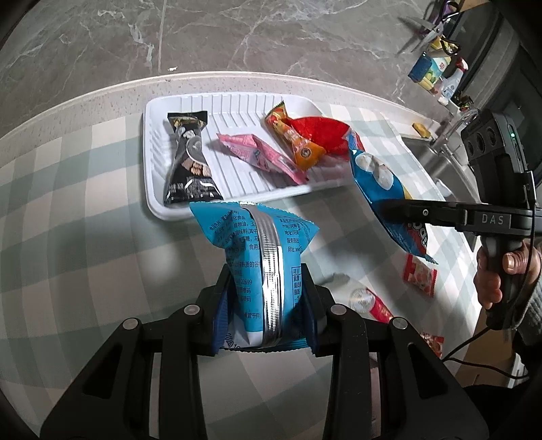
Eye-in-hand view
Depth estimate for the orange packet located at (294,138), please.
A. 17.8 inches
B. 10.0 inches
B
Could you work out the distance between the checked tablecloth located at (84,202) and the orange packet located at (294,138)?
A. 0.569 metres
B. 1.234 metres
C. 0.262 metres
C
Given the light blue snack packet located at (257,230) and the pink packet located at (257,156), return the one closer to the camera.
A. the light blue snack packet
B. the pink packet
A
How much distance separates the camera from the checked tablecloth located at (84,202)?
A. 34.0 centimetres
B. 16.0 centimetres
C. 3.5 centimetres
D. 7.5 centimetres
B
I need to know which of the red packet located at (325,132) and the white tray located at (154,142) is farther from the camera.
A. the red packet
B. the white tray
A
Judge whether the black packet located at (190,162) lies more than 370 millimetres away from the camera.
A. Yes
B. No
B
